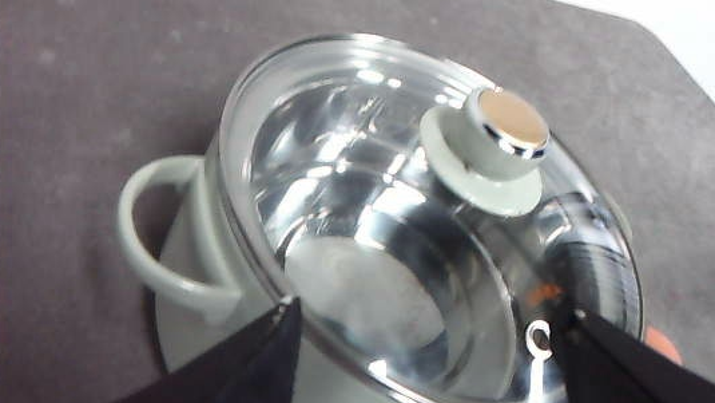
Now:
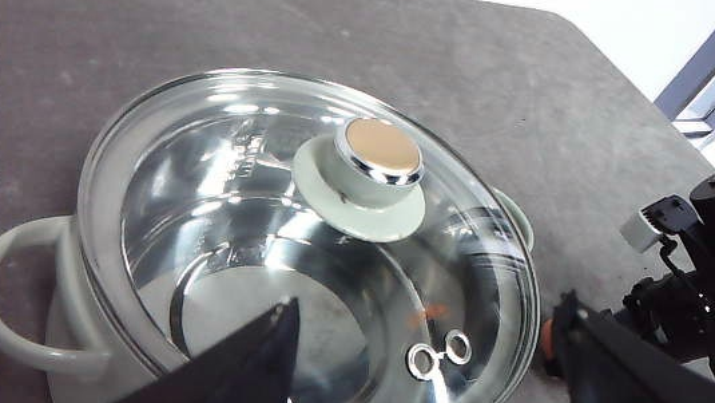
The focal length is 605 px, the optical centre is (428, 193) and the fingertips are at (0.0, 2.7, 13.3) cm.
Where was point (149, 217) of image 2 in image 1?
[268, 169]
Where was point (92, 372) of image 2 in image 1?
[219, 311]
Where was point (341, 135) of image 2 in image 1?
[473, 102]
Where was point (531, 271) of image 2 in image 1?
[633, 265]
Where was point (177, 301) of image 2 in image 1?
[280, 258]
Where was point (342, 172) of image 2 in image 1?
[471, 139]
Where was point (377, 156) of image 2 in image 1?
[508, 125]
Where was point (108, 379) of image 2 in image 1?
[233, 320]
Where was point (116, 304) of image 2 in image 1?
[254, 241]
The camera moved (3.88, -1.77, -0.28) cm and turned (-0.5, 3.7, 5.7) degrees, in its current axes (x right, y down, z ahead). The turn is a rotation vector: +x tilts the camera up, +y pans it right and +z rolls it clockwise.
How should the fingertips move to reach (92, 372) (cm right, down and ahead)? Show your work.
Match in image 1: (219, 311)
Lens distortion: small
With the camera's turn undone = (219, 311) rotated by (0.5, -3.7, -5.7) degrees = (188, 331)
Parallax in x = 188 − 92 = 96 px
Pixels from centre = 188 − 428 = -240 px
Depth = (focal length × move right − pixels from centre × move ahead) ÷ parallax = (605 × 3.88 − (-240) × (-0.28)) ÷ 96 = (2347.4 − 67.2) ÷ 96 = 2280.2 ÷ 96 = 23.8 cm
Right of the camera = (x − centre x) × depth ÷ focal length = (92 − 428) × 23.8 ÷ 605 = -13.2 cm
Down from the camera = (y − centre y) × depth ÷ focal length = (372 − 193) × 23.8 ÷ 605 = 7.0 cm
Offset = (right, down, depth) − fingertips = (-13.2, 7.0, 23.8) − (0.0, 2.7, 13.3) = (-13.2, 4.3, 10.5) cm
Is that point where the fingertips would close? no
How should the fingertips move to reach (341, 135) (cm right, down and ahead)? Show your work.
Match in image 1: (473, 102)
Lens distortion: small
With the camera's turn undone = (473, 102) rotated by (0.5, -3.7, -5.7) degrees = (424, 95)
Parallax in x = 424 − 341 = 83 px
Pixels from centre = 424 − 428 = -4 px
Depth = (focal length × move right − pixels from centre × move ahead) ÷ parallax = (605 × 3.88 − (-4) × (-0.28)) ÷ 83 = (2347.4 − 1.12) ÷ 83 = 2346.28 ÷ 83 = 28.3 cm
Right of the camera = (x − centre x) × depth ÷ focal length = (341 − 428) × 28.3 ÷ 605 = -4.1 cm
Down from the camera = (y − centre y) × depth ÷ focal length = (135 − 193) × 28.3 ÷ 605 = -2.7 cm
Offset = (right, down, depth) − fingertips = (-4.1, -2.7, 28.3) − (0.0, 2.7, 13.3) = (-4.1, -5.4, 15.0) cm
Is that point where the fingertips would close? no
